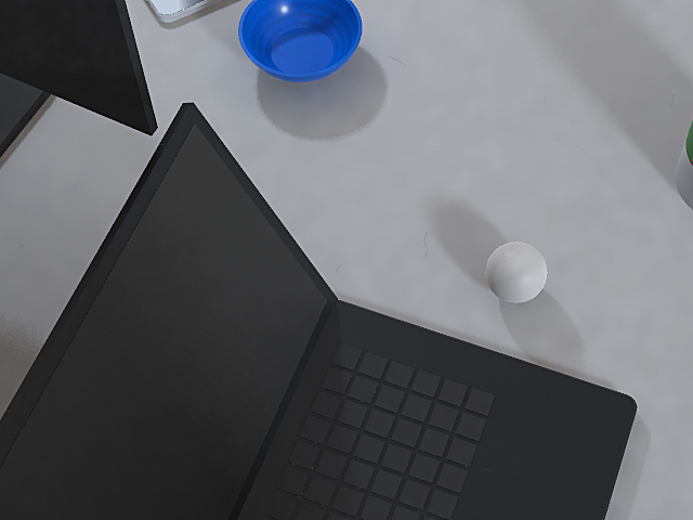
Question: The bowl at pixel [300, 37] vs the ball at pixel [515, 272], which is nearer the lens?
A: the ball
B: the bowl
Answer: A

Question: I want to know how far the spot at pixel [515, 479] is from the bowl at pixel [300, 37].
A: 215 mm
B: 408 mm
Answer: B

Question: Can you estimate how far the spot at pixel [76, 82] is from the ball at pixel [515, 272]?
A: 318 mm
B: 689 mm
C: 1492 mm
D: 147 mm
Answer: A

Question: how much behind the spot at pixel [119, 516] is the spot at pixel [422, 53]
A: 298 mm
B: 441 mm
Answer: A

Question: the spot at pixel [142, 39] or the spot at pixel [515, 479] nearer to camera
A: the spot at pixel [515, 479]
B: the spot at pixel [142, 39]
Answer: A

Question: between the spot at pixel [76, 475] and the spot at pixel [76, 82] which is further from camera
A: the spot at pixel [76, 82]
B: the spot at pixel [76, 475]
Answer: A

